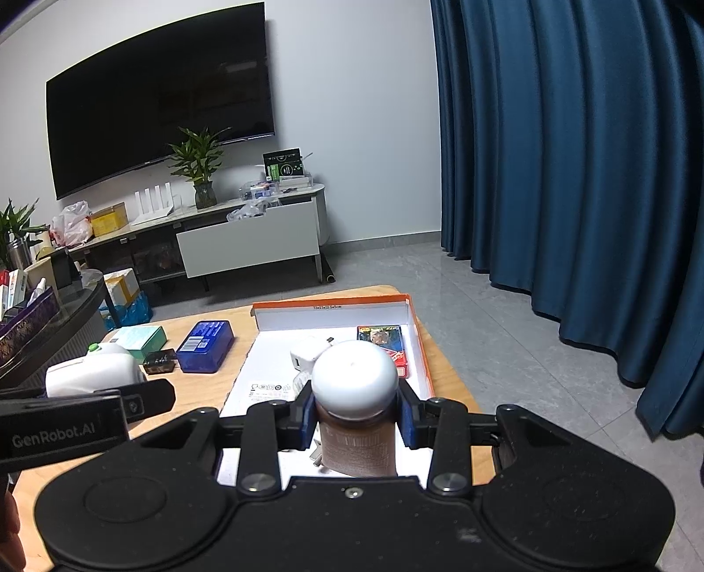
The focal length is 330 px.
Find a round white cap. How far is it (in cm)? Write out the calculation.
Location: (355, 376)
Edge pixels: (311, 380), (397, 380)
Apparent span = 397 − 311 = 86 px
Physical span ≈ 2.9 cm
Depth = focal length × physical span ÷ apparent span = 330 × 2.9 ÷ 86 = 11.1 cm
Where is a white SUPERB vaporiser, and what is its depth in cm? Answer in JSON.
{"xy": [108, 366], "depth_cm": 12.9}
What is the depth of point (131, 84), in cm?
110.6
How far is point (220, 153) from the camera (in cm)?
129.7
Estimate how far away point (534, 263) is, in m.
1.19
